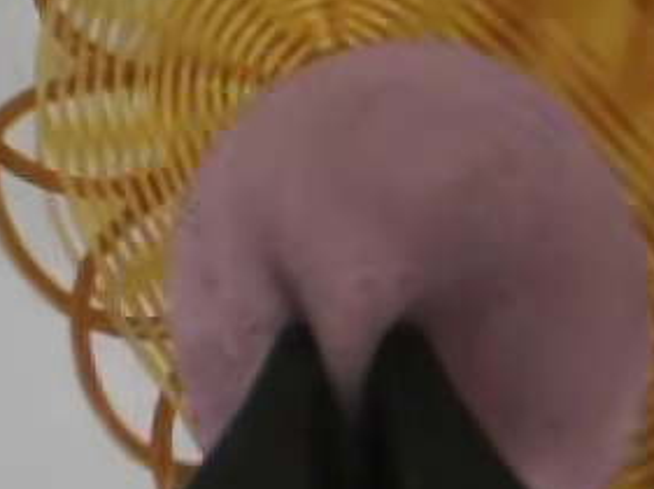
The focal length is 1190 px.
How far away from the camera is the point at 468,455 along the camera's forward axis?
96 millimetres

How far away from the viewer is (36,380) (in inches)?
11.39

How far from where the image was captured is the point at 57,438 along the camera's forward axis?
0.954 feet

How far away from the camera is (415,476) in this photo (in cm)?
9.3
